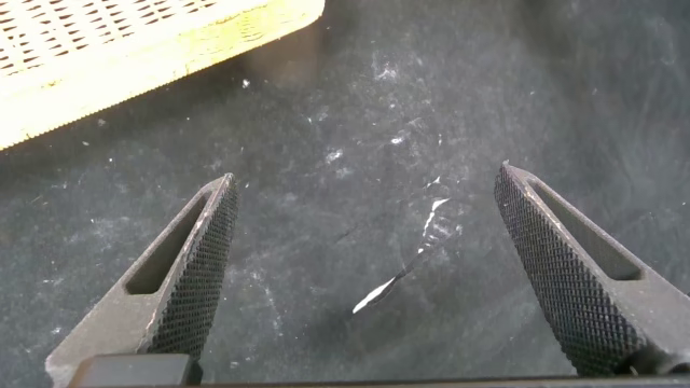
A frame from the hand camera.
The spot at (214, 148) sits 25.3 centimetres from the camera.
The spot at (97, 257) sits 22.8 centimetres from the camera.
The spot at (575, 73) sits 38.5 centimetres from the camera.
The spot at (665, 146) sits 42.4 centimetres from the camera.
